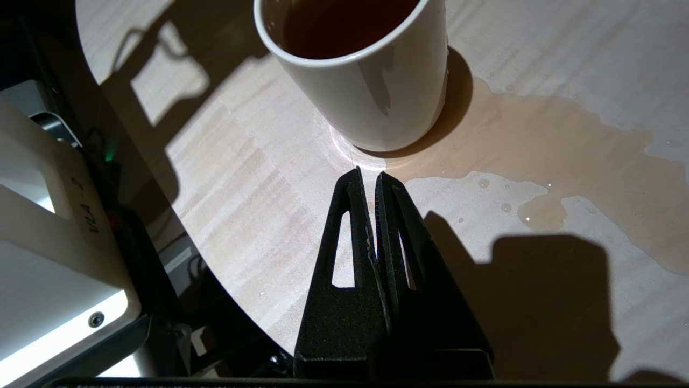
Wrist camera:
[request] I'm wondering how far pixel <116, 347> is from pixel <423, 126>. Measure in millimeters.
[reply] I get 267 mm.
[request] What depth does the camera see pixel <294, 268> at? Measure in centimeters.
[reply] 20.7 cm from the camera.
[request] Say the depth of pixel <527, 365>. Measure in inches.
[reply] Close to 6.3 in.
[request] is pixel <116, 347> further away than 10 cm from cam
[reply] Yes.
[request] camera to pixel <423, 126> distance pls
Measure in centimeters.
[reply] Approximately 18.3 cm.
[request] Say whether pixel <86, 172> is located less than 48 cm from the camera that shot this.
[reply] Yes.
